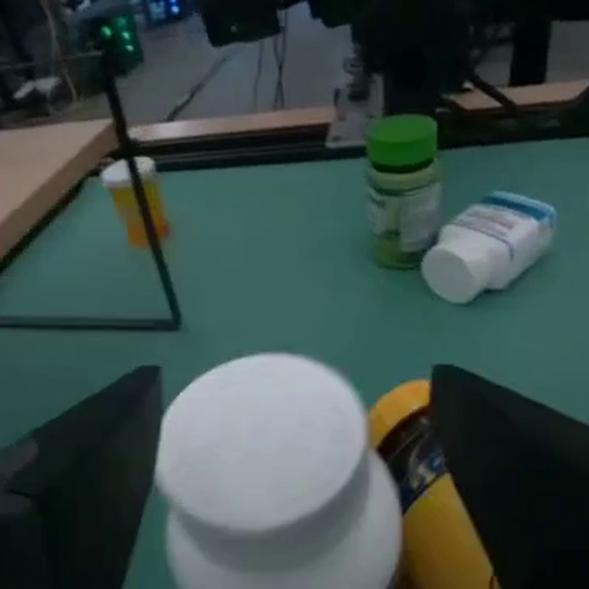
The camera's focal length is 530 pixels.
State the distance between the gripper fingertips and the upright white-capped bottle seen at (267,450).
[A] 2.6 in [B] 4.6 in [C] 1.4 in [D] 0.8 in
[D] 0.8 in
